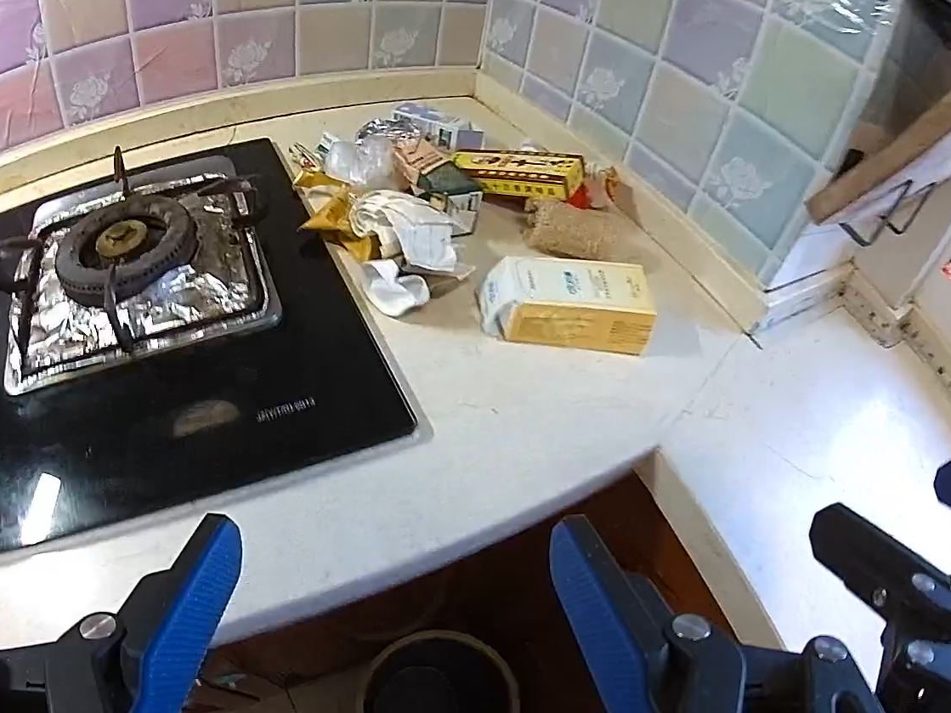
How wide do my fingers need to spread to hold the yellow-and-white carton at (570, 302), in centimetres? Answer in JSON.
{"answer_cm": 7.2}
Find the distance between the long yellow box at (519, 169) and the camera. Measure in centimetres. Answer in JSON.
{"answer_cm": 47.3}
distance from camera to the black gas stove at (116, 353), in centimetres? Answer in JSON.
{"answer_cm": 35.1}
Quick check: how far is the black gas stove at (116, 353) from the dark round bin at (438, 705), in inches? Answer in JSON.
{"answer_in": 33.6}
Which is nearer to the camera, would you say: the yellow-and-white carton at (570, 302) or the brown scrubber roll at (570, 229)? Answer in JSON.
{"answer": "yellow-and-white carton"}
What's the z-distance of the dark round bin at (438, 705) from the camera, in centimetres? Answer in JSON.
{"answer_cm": 85.0}
